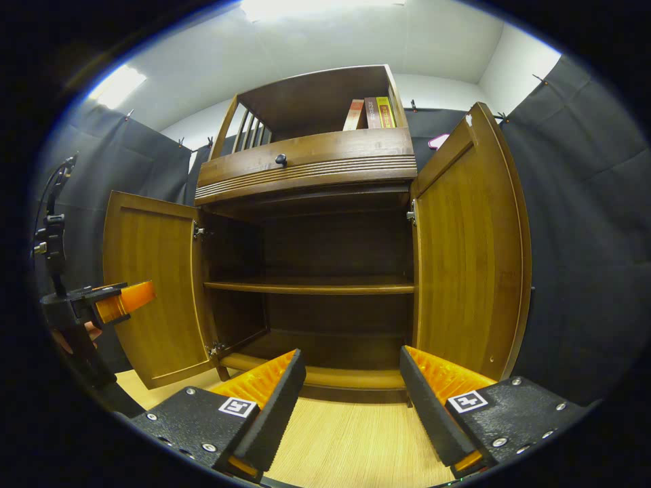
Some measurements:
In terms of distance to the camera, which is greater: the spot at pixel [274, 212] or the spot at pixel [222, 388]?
spot at pixel [274, 212]

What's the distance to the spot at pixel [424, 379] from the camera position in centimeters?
9.0

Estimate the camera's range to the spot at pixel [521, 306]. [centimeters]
10.1

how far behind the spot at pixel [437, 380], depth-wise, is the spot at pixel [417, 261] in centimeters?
29.5

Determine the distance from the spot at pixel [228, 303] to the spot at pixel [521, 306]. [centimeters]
77.4

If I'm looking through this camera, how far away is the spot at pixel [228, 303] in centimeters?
68.0

